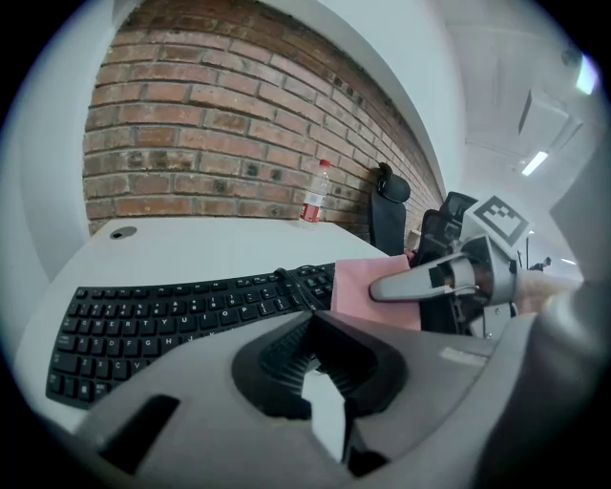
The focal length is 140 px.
Give me the depth of the surface at (402, 124). Reply in plain English.
Answer: The range from the camera to the surface at (402, 124) is 64.5 cm.
Does the surface at (346, 234) appear deeper in the image than the surface at (403, 235)? Answer yes or no.
Answer: No.
Depth to the surface at (272, 129), please. Reply in plain English.
Answer: The photo places the surface at (272, 129) at a depth of 35.4 cm.
